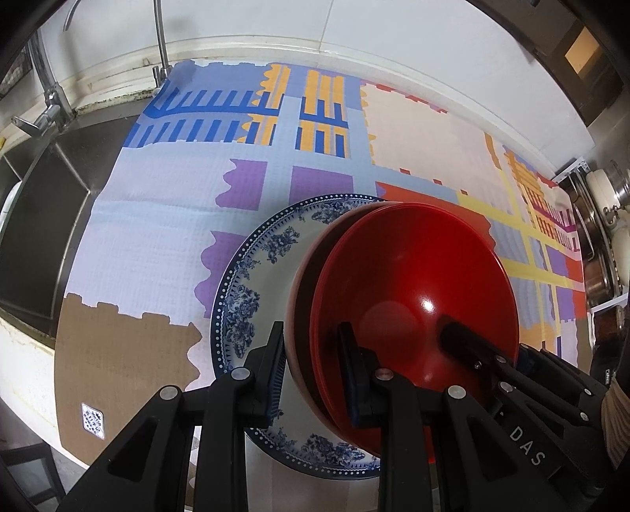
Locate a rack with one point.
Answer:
[602,236]

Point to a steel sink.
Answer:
(35, 220)

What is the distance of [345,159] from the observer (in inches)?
9.48

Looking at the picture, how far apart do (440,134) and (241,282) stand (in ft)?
1.215

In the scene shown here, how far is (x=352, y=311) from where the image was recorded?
13.8 cm

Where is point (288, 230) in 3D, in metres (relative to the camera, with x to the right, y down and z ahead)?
(-0.017, -0.026, 0.169)

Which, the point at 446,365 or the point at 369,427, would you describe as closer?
the point at 369,427

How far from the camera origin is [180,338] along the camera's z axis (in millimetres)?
152

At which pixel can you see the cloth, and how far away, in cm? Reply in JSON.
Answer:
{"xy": [157, 244], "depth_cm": 17.2}

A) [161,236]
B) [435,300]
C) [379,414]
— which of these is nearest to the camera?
[379,414]

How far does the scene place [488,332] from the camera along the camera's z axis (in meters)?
0.115

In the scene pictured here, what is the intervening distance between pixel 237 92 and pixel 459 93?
1.289ft

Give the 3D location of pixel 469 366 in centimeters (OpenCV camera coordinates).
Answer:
(8.7, 5.5, 10.6)

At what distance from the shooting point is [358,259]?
0.125 metres

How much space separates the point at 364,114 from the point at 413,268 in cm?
25.4

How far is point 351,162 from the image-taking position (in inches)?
9.47

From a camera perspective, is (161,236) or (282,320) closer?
(282,320)

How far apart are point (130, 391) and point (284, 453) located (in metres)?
0.125

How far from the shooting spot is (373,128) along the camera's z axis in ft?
0.894

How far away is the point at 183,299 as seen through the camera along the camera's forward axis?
16.3 centimetres
